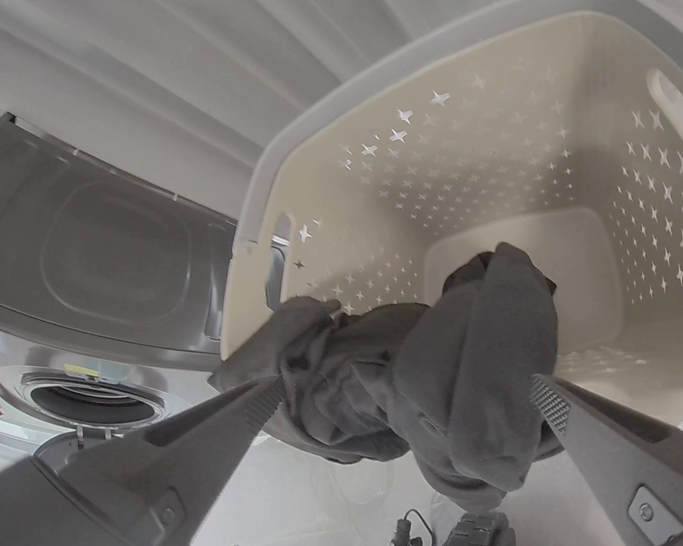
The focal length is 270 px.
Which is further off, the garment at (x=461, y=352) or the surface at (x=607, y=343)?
surface at (x=607, y=343)

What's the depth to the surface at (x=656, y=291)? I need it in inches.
6.2

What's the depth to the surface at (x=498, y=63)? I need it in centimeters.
15.6

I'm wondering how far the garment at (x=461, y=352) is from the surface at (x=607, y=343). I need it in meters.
0.335

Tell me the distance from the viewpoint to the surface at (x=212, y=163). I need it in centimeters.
62.9

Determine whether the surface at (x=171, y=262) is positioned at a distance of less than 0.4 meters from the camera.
no

